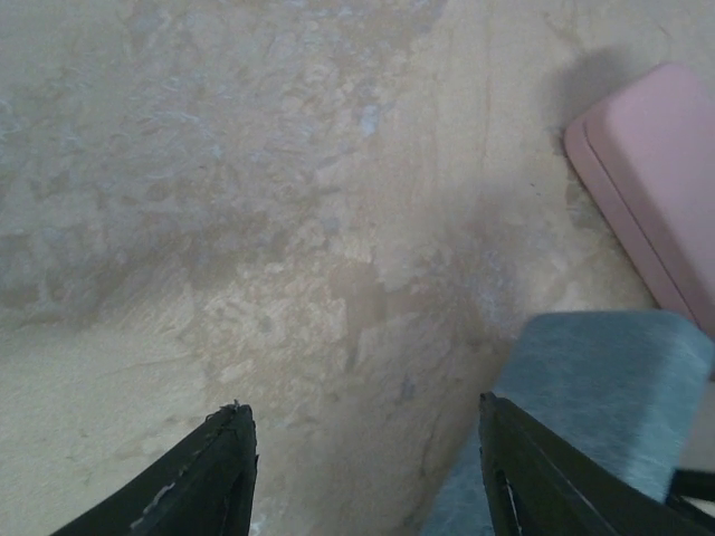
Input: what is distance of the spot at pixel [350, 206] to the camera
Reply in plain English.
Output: Roughly 7.4 in from the viewpoint.
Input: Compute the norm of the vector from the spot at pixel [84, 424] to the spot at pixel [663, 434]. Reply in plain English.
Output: I'd say 7.2 in.
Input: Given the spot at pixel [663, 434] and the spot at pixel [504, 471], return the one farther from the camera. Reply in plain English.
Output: The spot at pixel [663, 434] is deeper.
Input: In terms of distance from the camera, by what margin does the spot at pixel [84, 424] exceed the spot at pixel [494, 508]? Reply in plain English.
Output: About 2.5 in.
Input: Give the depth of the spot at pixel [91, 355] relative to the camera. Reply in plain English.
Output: Around 5.9 in.
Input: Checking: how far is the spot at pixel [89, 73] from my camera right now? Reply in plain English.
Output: Close to 6.4 in.
